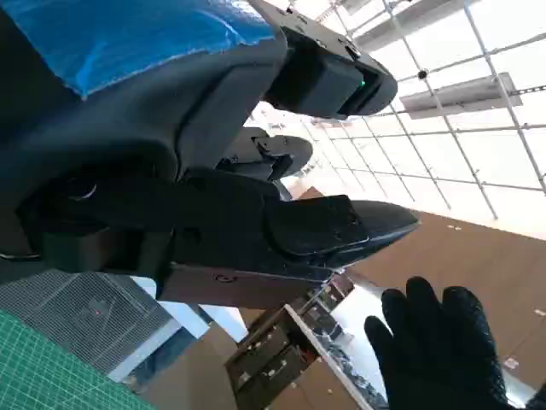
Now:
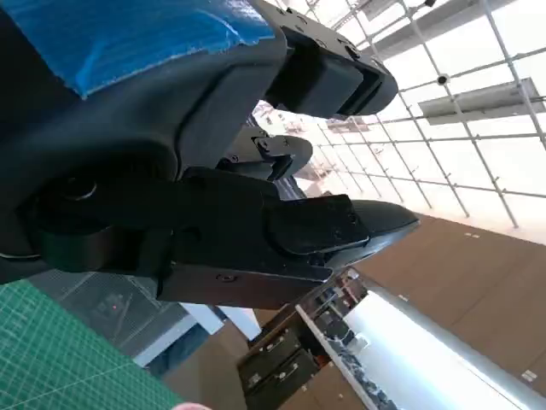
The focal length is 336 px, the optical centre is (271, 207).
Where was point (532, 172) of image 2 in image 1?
[510, 165]
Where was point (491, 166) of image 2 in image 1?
[471, 160]
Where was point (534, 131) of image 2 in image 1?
[512, 124]
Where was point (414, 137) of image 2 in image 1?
[396, 131]
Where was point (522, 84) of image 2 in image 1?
[499, 78]
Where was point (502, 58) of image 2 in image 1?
[480, 52]
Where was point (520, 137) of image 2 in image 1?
[499, 130]
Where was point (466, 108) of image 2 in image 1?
[446, 102]
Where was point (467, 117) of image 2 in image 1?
[447, 111]
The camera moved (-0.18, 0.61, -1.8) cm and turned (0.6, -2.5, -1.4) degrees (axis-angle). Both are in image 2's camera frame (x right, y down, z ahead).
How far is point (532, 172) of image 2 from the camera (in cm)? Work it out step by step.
Match in image 1: (510, 165)
Lens distortion: small
With the camera's turn undone = (510, 165) rotated by (-0.6, 2.5, 1.4) degrees = (533, 173)
Parallax in x = 533 − 532 = 1 px, too small to triangulate
Estimated depth ≈ 237.5 cm
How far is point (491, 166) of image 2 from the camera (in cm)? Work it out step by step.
Match in image 1: (471, 160)
Lens distortion: small
With the camera's turn undone = (471, 160) rotated by (-0.6, 2.5, 1.4) degrees = (492, 168)
Parallax in y = 168 − 166 = 2 px, too small to triangulate
Estimated depth ≈ 263.6 cm
